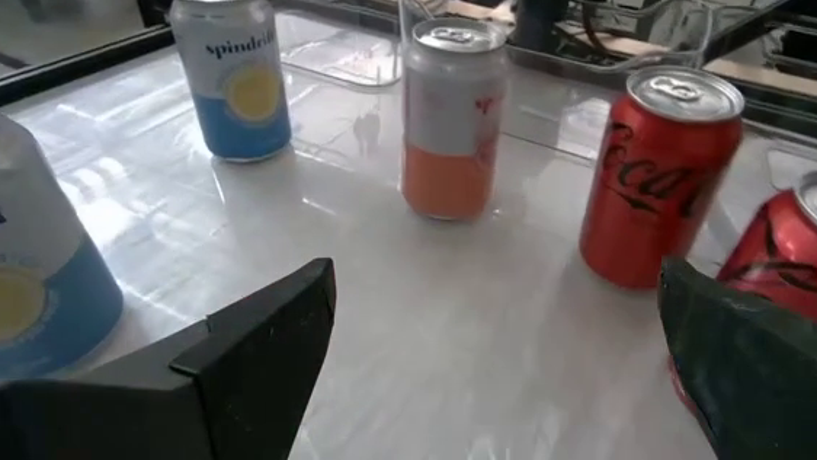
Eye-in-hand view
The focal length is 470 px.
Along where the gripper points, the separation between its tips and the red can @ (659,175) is 12.9 cm.
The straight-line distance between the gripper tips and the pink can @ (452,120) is 18.9 cm.
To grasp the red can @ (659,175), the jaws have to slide right.
